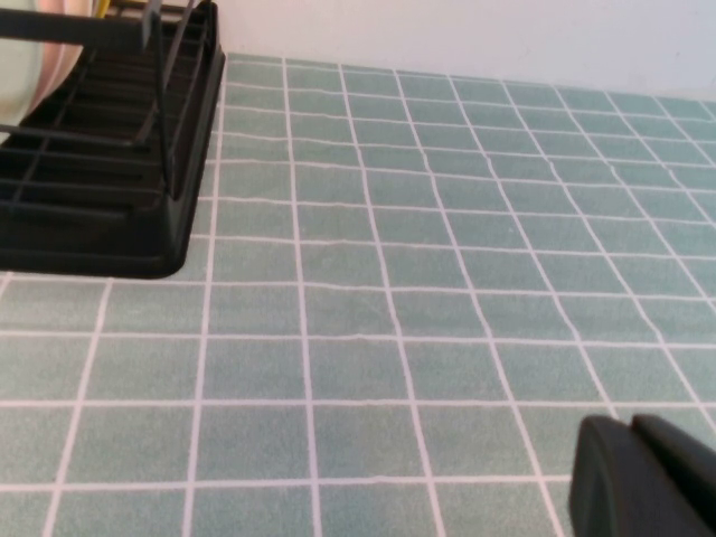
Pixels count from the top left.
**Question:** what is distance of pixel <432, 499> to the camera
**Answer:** Approximately 0.265 metres.

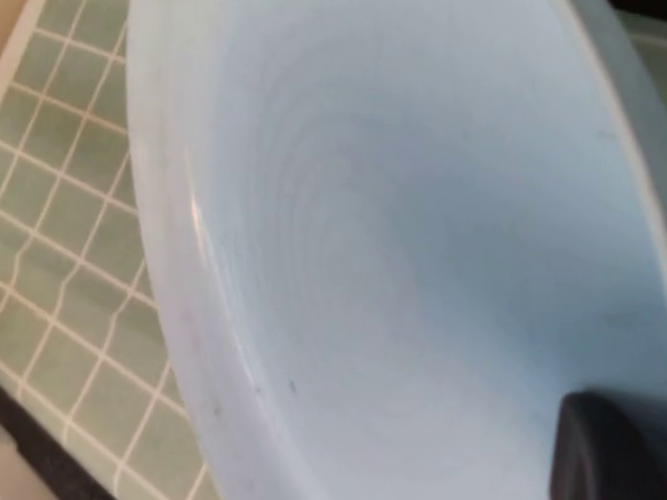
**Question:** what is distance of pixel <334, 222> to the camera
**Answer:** Approximately 0.189 metres.

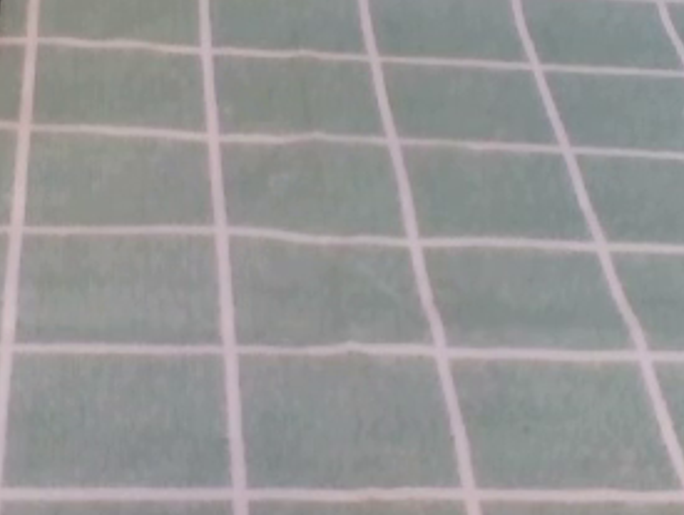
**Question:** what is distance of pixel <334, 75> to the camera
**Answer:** Approximately 0.393 metres.

